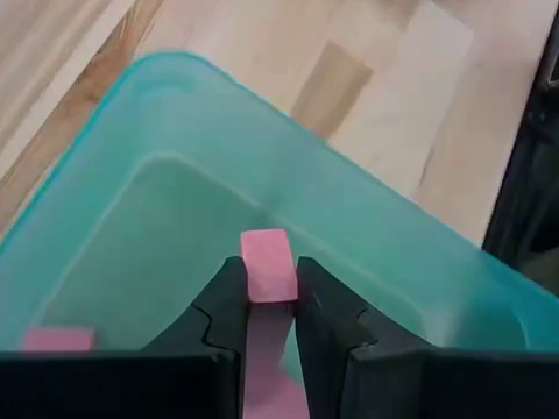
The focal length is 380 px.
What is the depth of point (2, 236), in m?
0.15
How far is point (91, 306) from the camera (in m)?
0.16
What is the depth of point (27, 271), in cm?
15.4
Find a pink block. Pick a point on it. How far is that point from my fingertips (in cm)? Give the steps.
Where the fingertips would meet: pixel (269, 278), depth ≈ 11.0 cm
Pink block: pixel (47, 339), depth ≈ 14.9 cm
Ahead = object depth − fingertip depth = 14.9 − 11.0 = 3.9 cm
Right of the fingertips ≈ -8.5 cm
Down from the fingertips ≈ 3.1 cm
Straight-line distance = √(ahead² + right² + down²) = √(3.9² + (-8.5)² + 3.1²) = 9.9 cm
